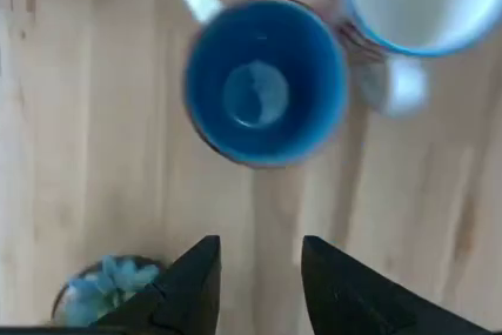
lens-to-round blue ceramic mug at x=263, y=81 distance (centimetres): 29.1
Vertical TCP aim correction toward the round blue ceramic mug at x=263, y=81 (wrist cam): up
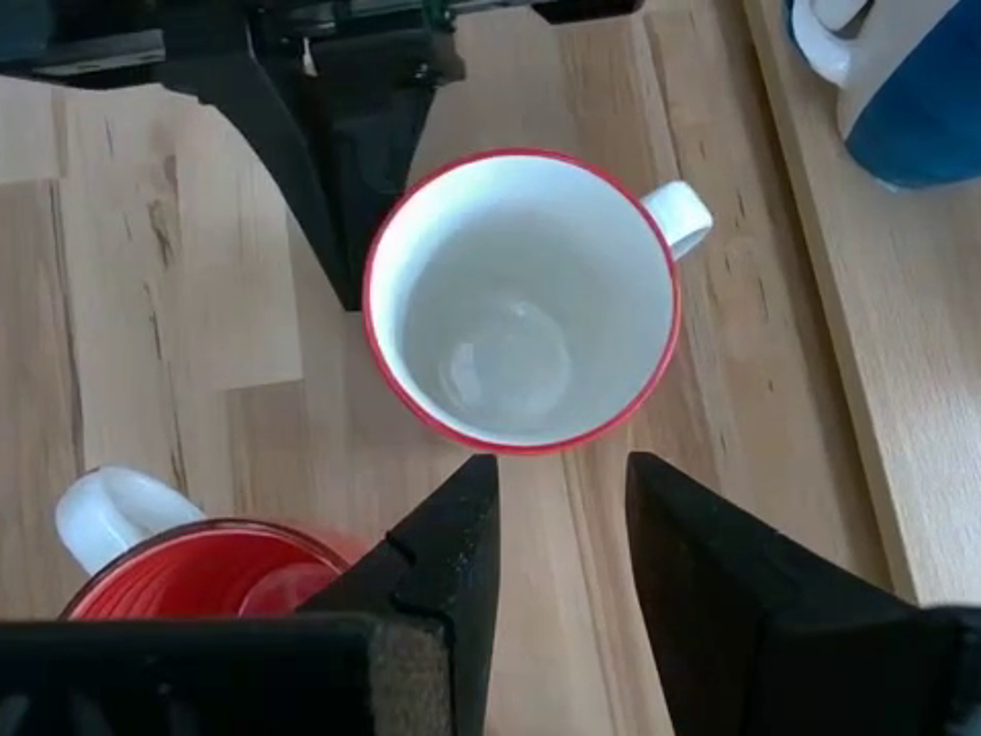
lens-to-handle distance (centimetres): 19.4
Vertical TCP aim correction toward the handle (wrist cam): up
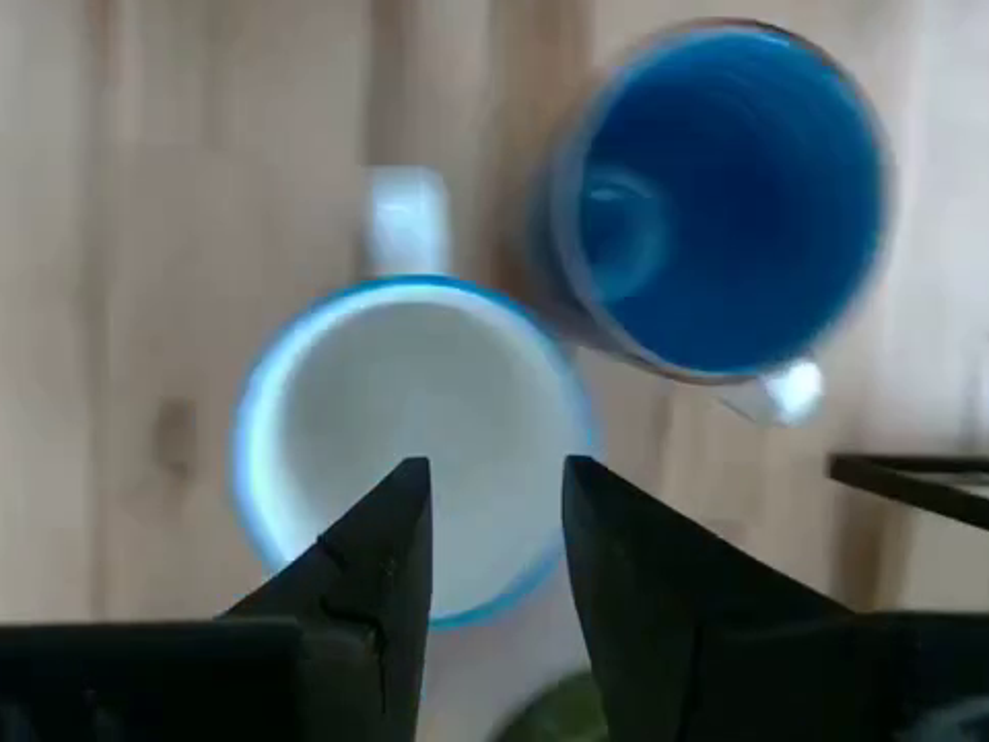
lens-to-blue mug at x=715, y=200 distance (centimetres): 22.7
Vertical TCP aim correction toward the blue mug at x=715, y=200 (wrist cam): up
